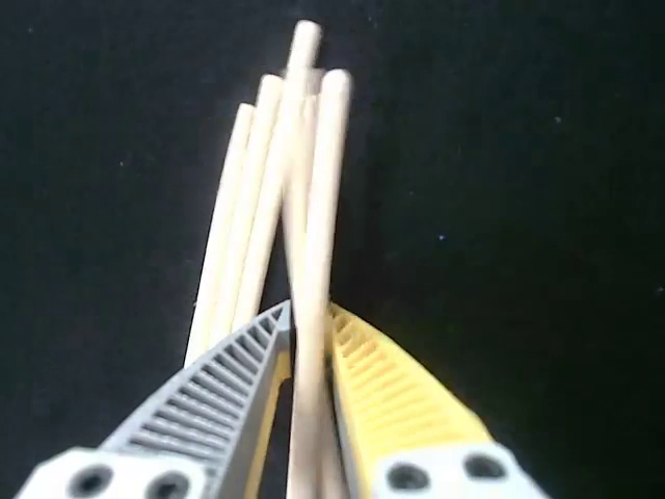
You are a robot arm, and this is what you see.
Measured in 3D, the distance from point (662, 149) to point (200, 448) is 12.2 centimetres.
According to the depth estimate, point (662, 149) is 11.3 centimetres from the camera.
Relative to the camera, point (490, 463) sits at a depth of 7.6 centimetres.
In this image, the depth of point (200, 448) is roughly 8.1 centimetres.
